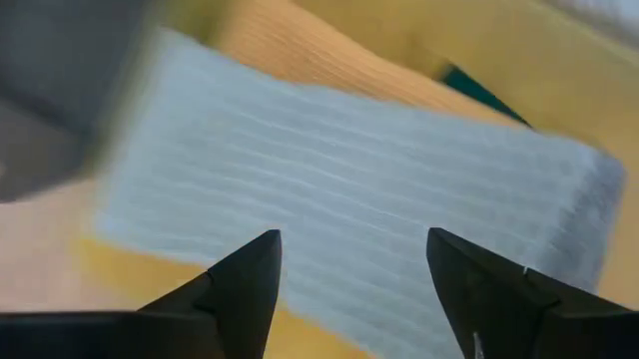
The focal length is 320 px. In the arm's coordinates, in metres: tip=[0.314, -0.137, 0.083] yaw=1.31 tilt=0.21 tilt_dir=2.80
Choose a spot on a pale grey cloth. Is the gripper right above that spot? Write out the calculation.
Pale grey cloth: pixel (339, 189)
Where the gripper would land: (345, 219)
Gap right in the picture ≈ -0.002 m
Gap up in the picture ≈ 0.012 m
Picture right, in the arm's axes = (cos(yaw), sin(yaw)) = (cos(1.31), sin(1.31)) = (0.258, 0.966)
Picture up, in the arm's axes = (-sin(yaw), cos(yaw)) = (-0.966, 0.258)
Move = gap right * picture right + gap up * picture up = -0.002 * (0.258, 0.966) + 0.012 * (-0.966, 0.258) = (-0.012, 0.001) m
New position = tip + move = (0.314, -0.137) + (-0.012, 0.001) = (0.302, -0.136) m
Length of the move = sqrt((-0.012)^2 + 0.001^2) = 0.012 m
Lined up (within 0.02 m)? 0.012 < 0.02, so yes
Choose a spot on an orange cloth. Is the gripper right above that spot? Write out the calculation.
Orange cloth: pixel (290, 50)
Where the gripper would land: (345, 219)
Gap right in the picture ≈ -0.024 m
Gap up in the picture ≈ 0.075 m
Picture right, in the arm's axes = (cos(yaw), sin(yaw)) = (cos(1.31), sin(1.31)) = (0.258, 0.966)
Picture up, in the arm's axes = (-sin(yaw), cos(yaw)) = (-0.966, 0.258)
Move = gap right * picture right + gap up * picture up = -0.024 * (0.258, 0.966) + 0.075 * (-0.966, 0.258) = (-0.079, -0.004) m
New position = tip + move = (0.314, -0.137) + (-0.079, -0.004) = (0.235, -0.141) m
Length of the move = sqrt((-0.079)^2 + (-0.004)^2) = 0.079 m
Lined up (within 0.02 m)? 0.079 >= 0.02, so no
